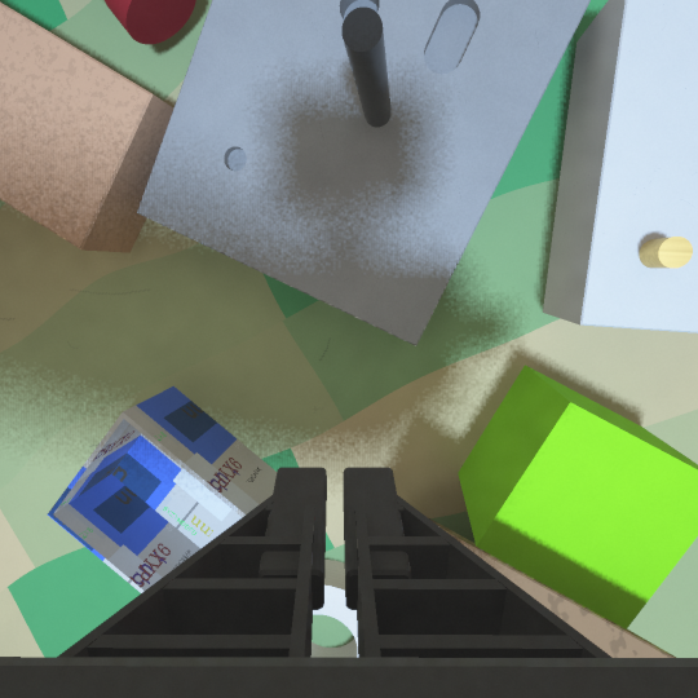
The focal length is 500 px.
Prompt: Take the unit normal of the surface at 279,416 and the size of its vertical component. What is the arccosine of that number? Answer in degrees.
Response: 0

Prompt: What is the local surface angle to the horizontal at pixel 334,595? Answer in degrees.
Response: 1

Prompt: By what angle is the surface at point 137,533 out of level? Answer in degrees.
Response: 90

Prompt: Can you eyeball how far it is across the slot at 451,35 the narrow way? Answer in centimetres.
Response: 1.3

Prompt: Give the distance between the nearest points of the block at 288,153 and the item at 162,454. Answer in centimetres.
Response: 6.9

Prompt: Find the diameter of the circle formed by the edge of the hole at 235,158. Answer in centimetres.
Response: 0.9

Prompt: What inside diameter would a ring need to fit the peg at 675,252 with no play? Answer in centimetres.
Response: 0.9

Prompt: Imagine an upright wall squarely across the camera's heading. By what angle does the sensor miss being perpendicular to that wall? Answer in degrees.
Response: 11

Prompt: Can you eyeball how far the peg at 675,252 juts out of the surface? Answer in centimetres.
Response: 1.2

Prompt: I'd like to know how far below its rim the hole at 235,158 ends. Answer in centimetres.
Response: 0.4

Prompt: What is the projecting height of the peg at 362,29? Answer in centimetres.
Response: 6.3

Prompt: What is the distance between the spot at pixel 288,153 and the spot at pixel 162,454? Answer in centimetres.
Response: 14.8

